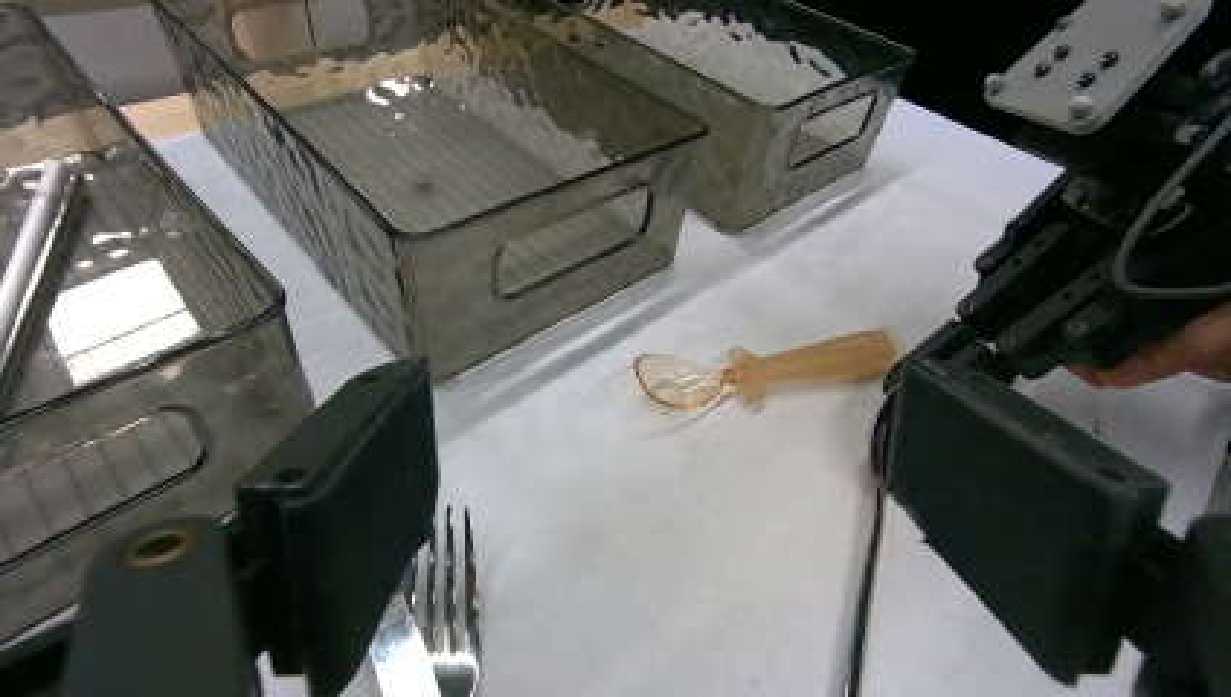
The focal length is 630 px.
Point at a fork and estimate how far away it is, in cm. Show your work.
Location: (442, 605)
Endpoints: (410, 603), (477, 600)
Size in pixels = √((477 - 410)² + (603 - 600)²) = 67 px
Actual size ≈ 2.1 cm
Distance from the camera = focal length × actual size / size in pixels = 630 × 2.1 / 67 = 19.7 cm
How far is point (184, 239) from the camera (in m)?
0.25
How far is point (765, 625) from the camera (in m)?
0.21
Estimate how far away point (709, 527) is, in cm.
22.8
